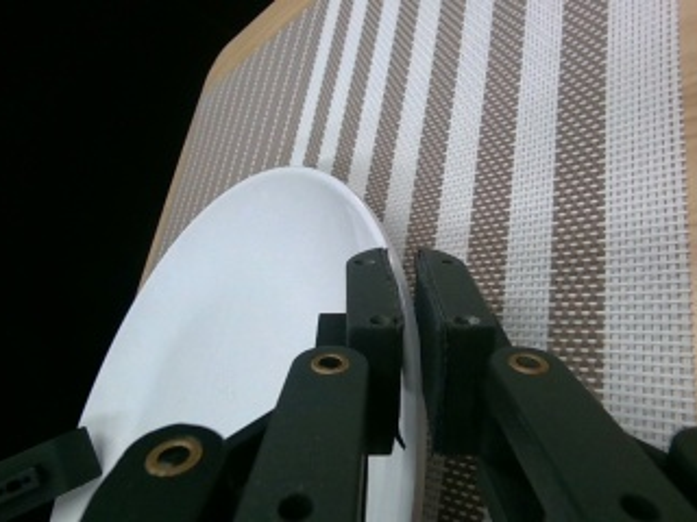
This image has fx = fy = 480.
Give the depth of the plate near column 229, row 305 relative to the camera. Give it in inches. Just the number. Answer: 8.1
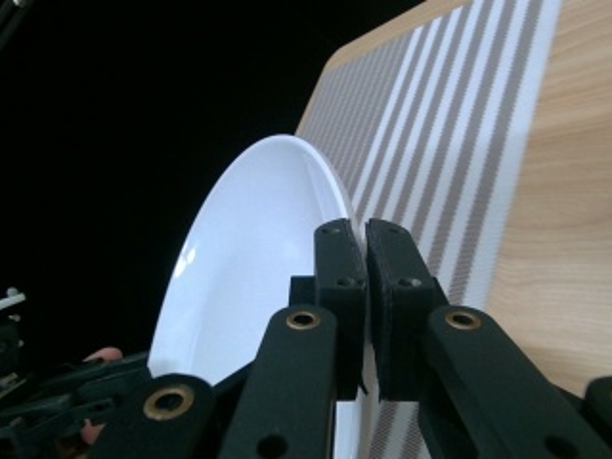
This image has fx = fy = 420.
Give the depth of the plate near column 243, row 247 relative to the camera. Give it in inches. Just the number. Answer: 8.6
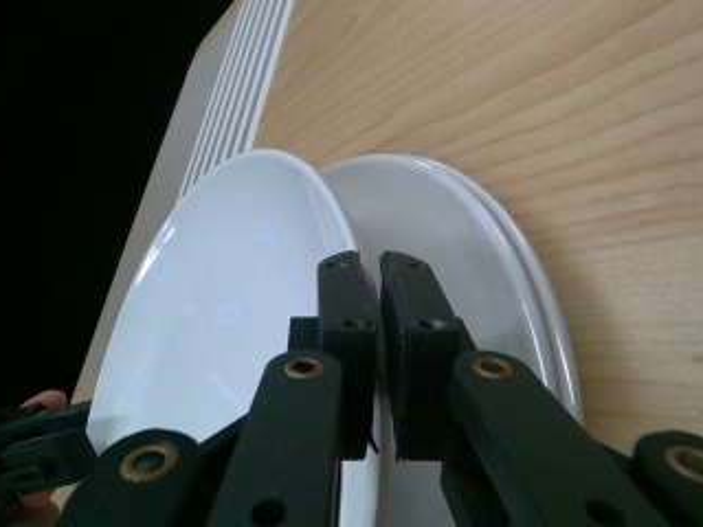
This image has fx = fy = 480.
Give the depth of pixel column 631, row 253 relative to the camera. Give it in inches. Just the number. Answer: 4.6
